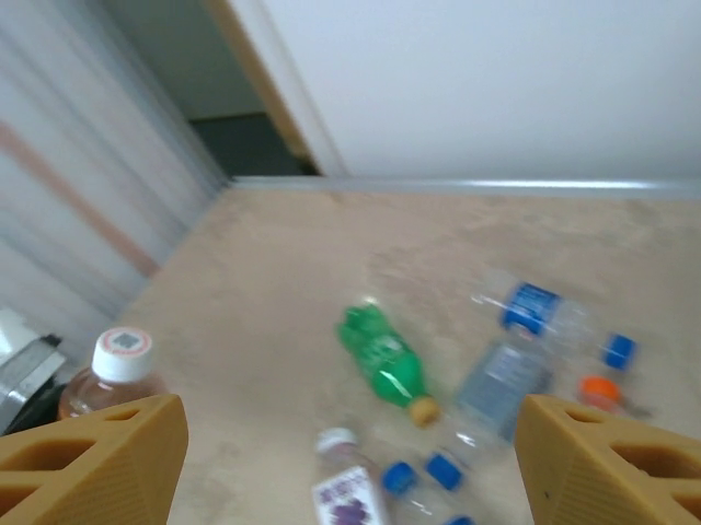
Find the depth of the spot at [37, 186]. A rough figure will do. 0.72 metres
Find the depth of the spot at [694, 391]. A rough figure will do. 0.37 metres
Find the depth of the spot at [449, 505]. A rough figure will do. 0.38 metres
Find the depth of the spot at [378, 282]. A rough figure will do. 0.60 metres
Find the depth of the spot at [183, 305]. A rough figure will do. 0.74 metres
Find the depth of the spot at [594, 189]. A rough figure will do. 0.56 metres
How far does the spot at [113, 207] lie from the point of view of this shot? A rough figure will do. 0.83 metres
Any idea how far the spot at [37, 186] is from the spot at [378, 282]? A rough figure will do. 0.60 metres
